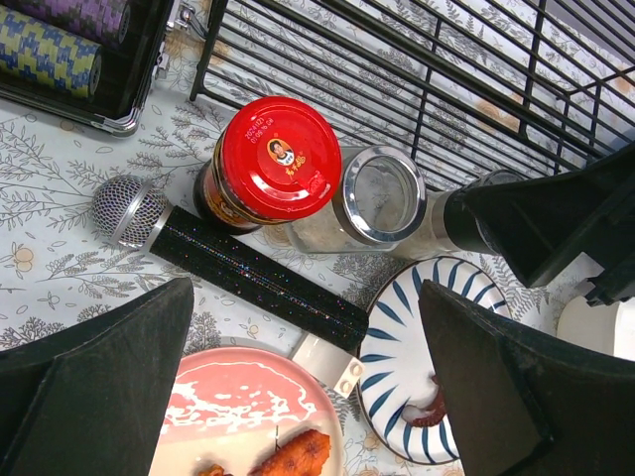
[request] Ignoring left-right and up-down, how far ahead of the fingers along the gripper's axis is the red-lidded jar near (x=272, y=173)? Report lengths in metres.
[reply] 0.072
[request] The gripper needs to line up with the plate near (x=395, y=382); what side-to-side move does that take? Report lengths in metres. Positive means left.
[reply] -0.083
[request] left or right to line up w/ the red-lidded jar near (x=272, y=173)?
[reply] left
